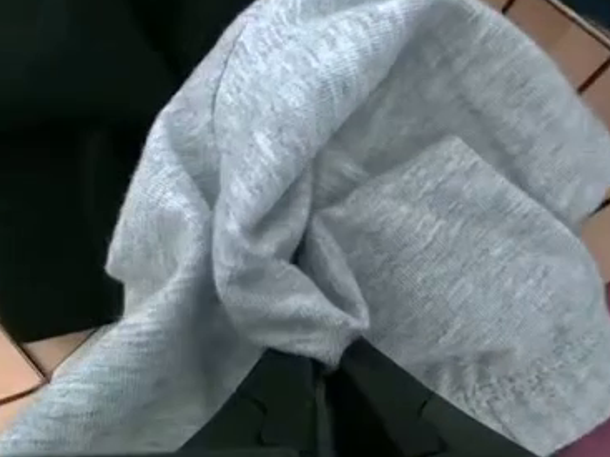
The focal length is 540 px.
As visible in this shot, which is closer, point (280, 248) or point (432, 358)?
point (280, 248)

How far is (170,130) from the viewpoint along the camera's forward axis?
95mm

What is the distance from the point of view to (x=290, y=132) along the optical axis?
8.6 centimetres

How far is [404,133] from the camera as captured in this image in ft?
0.351

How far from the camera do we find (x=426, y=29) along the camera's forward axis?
3.97 inches

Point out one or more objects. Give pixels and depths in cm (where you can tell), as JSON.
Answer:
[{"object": "black cloth", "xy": [15, 128]}, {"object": "light grey cloth", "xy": [398, 210], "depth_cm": 10.5}]

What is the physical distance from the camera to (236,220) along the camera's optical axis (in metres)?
0.084

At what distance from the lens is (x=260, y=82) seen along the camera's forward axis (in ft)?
0.296

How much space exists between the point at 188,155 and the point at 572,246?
3.21 inches

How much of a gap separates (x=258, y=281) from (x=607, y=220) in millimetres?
145

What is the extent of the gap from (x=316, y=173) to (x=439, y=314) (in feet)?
0.122

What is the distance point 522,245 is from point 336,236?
0.040 meters

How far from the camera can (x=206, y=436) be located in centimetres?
6.2

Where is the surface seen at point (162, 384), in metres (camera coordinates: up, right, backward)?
(-0.026, -0.024, -0.087)

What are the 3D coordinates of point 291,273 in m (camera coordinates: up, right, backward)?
(-0.007, -0.002, -0.089)

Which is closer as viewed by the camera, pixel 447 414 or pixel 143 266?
pixel 447 414

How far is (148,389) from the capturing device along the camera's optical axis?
85 mm

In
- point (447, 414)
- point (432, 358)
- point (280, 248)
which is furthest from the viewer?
point (432, 358)
